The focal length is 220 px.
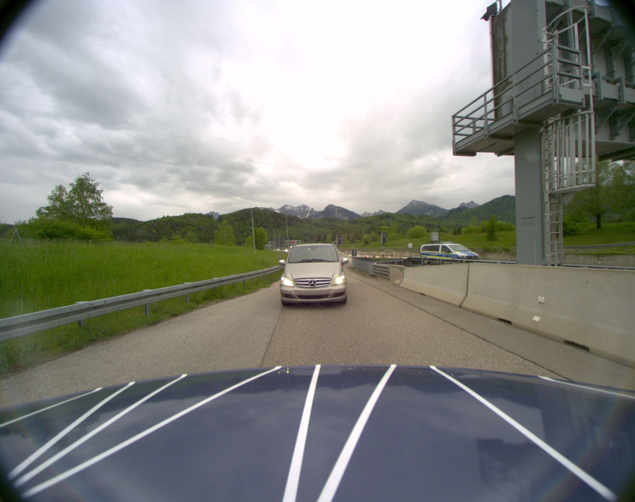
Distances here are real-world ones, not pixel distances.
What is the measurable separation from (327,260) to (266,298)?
2752mm

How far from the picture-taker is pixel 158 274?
30.8 feet

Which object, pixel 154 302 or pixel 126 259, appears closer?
pixel 154 302

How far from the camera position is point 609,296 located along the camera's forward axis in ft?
9.92

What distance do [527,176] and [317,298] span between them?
6.99 meters

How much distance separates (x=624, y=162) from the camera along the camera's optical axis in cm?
938

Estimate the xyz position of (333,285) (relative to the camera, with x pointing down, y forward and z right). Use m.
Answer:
(0.82, 5.76, 0.37)

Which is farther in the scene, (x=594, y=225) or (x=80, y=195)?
(x=594, y=225)

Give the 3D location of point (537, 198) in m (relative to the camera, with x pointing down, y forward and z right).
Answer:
(-1.54, 6.24, 6.11)

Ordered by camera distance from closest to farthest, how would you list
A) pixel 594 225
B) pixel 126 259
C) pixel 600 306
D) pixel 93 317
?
1. pixel 600 306
2. pixel 93 317
3. pixel 126 259
4. pixel 594 225

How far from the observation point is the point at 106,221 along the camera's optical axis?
3224cm

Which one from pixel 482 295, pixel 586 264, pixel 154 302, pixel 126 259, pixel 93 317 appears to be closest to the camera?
pixel 93 317

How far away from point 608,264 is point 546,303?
1838cm

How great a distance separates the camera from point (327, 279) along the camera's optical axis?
5917 mm

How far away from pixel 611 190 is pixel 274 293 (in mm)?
49472

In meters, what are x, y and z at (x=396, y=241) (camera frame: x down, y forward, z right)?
(-4.28, 79.28, 27.61)

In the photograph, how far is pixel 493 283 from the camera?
489 centimetres

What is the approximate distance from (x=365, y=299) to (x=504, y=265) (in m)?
5.49

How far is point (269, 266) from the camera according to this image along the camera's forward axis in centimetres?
1834

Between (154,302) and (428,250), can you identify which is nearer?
(154,302)

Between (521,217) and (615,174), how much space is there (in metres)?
43.6

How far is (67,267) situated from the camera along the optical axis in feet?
23.9

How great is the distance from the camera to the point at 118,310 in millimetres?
4629
